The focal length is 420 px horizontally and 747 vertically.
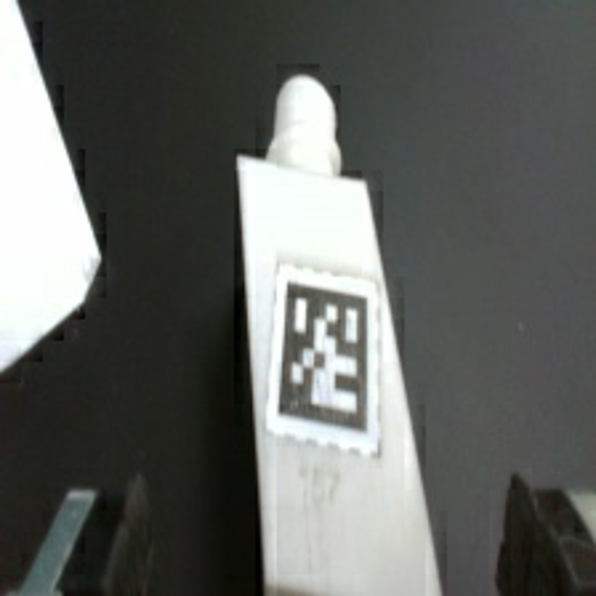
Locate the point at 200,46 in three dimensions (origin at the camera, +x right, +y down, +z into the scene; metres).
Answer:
(-0.042, -0.058, 0.176)

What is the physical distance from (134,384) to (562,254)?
0.500 ft

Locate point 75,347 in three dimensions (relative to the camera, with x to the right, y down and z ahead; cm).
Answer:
(-7.1, 1.0, 13.2)

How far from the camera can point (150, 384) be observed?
0.130 metres

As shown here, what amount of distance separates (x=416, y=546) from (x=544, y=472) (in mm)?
68

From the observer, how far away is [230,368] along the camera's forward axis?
13.4 cm

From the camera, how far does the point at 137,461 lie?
123 millimetres

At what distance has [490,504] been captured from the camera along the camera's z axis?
4.96 inches

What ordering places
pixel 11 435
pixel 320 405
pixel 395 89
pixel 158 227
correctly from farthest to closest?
pixel 395 89
pixel 158 227
pixel 11 435
pixel 320 405

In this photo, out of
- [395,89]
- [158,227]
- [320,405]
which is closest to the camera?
[320,405]

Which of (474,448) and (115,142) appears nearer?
(474,448)

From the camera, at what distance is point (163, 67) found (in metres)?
0.171

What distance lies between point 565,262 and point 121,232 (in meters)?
0.160

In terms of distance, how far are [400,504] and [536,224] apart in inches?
4.17

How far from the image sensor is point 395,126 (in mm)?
170

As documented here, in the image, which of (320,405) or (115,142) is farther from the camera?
(115,142)

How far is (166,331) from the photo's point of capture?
0.136 meters

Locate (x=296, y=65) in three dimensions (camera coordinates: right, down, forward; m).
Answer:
(-0.002, -0.054, 0.176)

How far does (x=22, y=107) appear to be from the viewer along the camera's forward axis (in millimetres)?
155

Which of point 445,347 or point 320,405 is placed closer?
point 320,405

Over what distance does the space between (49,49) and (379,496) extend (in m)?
0.164

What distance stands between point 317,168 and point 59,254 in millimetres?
87

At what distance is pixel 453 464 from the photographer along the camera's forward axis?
12.9cm
